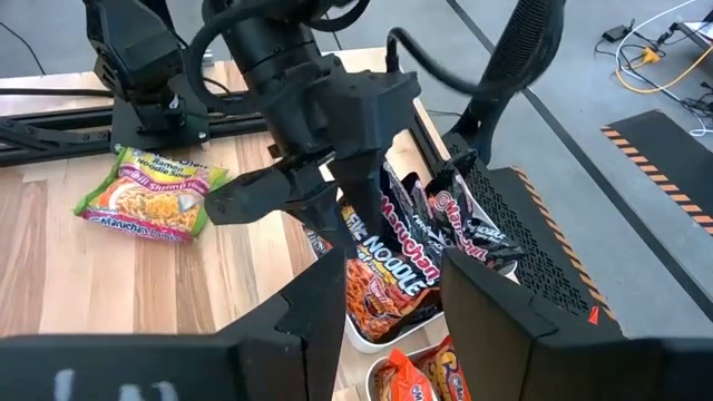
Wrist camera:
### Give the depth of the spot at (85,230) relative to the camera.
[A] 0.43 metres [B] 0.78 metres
A

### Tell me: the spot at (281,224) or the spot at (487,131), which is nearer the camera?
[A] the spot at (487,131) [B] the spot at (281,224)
B

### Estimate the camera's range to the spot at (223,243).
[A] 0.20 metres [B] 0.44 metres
B

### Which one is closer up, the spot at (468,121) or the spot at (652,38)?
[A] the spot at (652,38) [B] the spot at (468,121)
B

